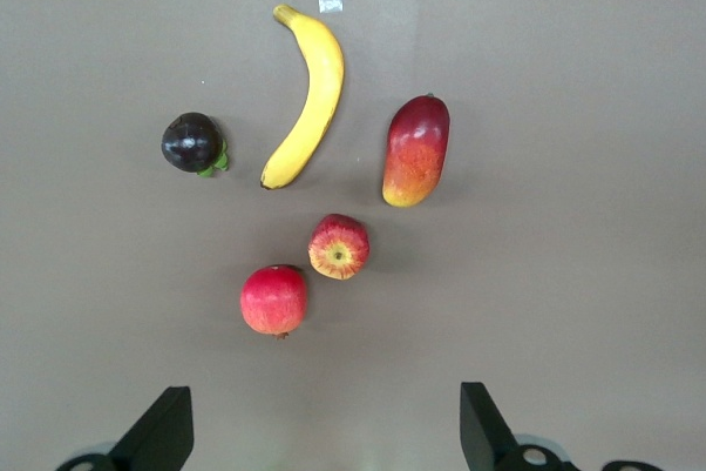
Left or right: which way must the jaws travel to line up with the red-and-yellow mango-like fruit seen at (418, 132)?
right

The banana: lateral and vertical shift needed to align the TCP?
28 mm left / 211 mm up

Depth reading at the small dark purple fruit seen at (194, 146)?
463 mm

Distance between end-effector fingertips and the red-yellow apple seen at (339, 243)?
320 mm

do i go right to grab the small dark purple fruit seen at (194, 146)?
no

By how much should the gripper move forward to bring its tips level with the banana?
307 mm

In the wrist cam view, is the red-and-yellow mango-like fruit seen at (418, 132) up or down from where the gripper points, and by how much?
126 mm up

